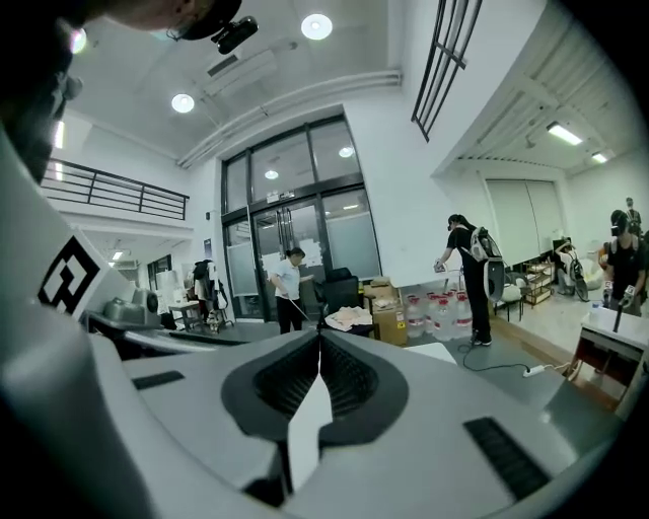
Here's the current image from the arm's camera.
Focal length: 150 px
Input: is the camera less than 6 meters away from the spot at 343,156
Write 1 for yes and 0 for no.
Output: 1
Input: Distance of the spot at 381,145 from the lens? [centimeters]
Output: around 235.5 centimeters
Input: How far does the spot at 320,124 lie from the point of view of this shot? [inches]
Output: around 114.5 inches
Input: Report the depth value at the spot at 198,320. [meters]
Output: around 2.495 meters
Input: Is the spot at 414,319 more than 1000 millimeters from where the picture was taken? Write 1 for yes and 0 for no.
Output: 1
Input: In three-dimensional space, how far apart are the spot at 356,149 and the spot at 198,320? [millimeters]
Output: around 4631 millimeters
